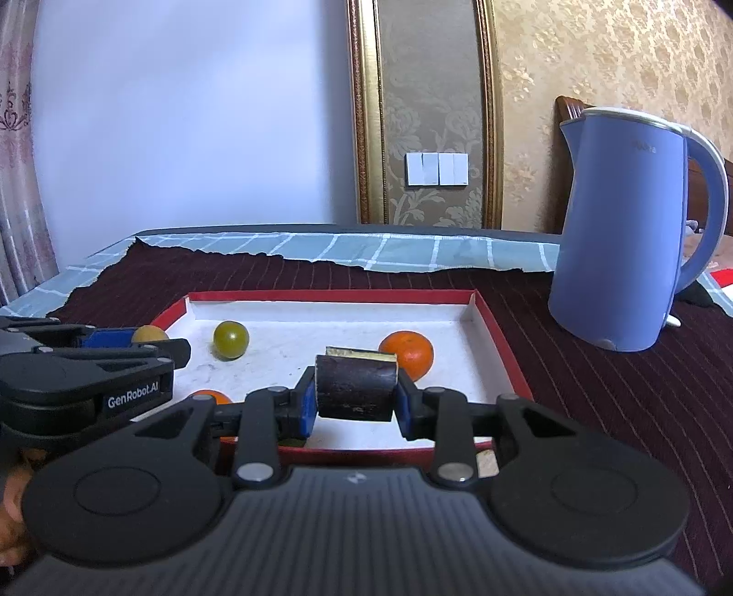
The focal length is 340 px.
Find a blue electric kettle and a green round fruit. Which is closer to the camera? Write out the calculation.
Blue electric kettle: at (628, 229), depth ≈ 23.0 cm
Green round fruit: at (230, 339), depth ≈ 28.3 cm
Comparison: 23.0 < 28.3
Closer: blue electric kettle
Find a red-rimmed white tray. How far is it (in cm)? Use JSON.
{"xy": [500, 339], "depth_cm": 25.2}
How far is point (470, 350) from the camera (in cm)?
28.6
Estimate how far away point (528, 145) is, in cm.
86.8
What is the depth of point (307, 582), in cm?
3.2
